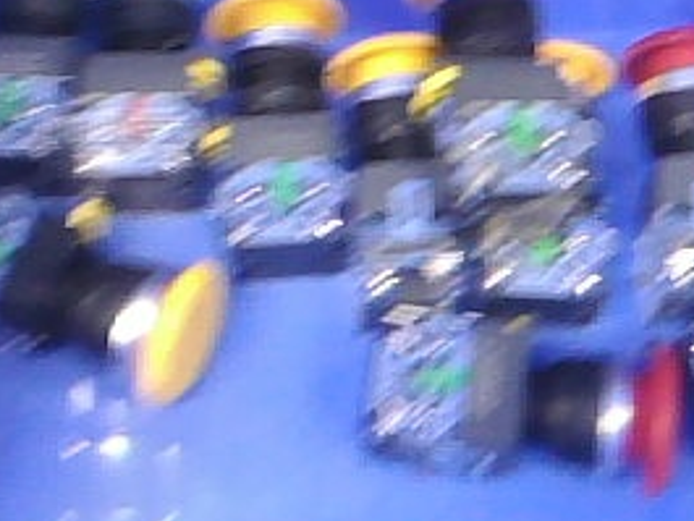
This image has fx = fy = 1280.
Give me the range from the camera to the red button near (x=656, y=412). -> about 31.3 cm
Camera distance of the point at (x=229, y=488)? -> about 34.0 cm
Need depth of the yellow button near (x=182, y=333) from the camera. -> about 32.9 cm
Along the viewing direction, how far away is the point at (x=87, y=383)? -> about 35.1 cm
